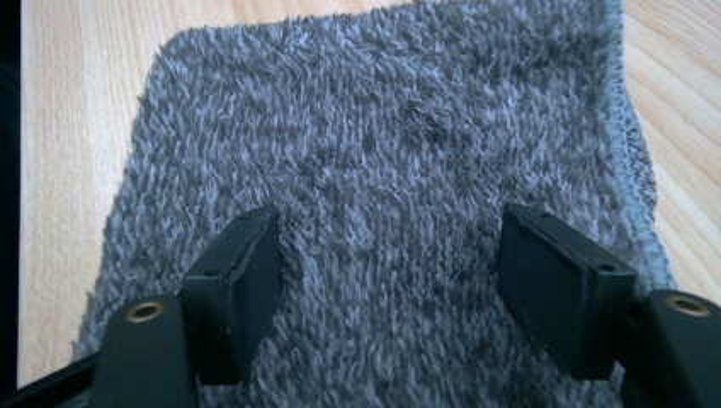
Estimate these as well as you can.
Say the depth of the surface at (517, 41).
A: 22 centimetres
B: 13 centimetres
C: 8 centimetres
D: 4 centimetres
B
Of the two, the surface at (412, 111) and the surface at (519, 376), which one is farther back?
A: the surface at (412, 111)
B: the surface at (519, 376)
A
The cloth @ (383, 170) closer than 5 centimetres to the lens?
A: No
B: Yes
A
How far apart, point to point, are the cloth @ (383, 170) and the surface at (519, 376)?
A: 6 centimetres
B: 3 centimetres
A
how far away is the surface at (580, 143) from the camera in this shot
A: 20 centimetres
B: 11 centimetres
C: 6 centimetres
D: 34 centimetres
B
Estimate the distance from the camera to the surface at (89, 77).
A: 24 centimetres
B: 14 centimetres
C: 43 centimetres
B
